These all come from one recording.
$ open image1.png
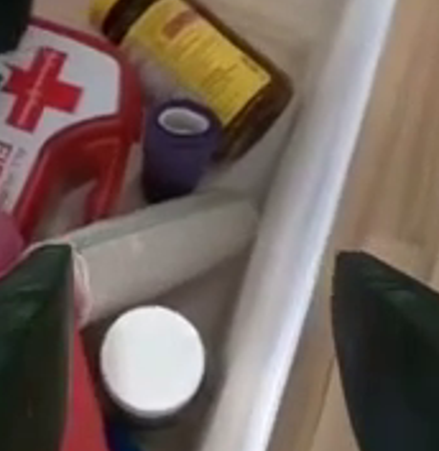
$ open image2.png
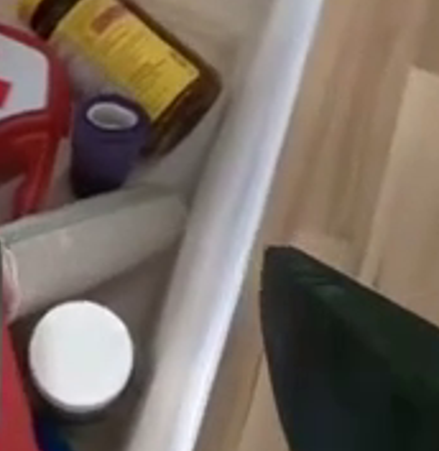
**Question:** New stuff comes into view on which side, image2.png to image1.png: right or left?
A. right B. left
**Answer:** B.

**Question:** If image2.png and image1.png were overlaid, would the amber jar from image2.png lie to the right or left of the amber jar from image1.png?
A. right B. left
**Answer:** B.

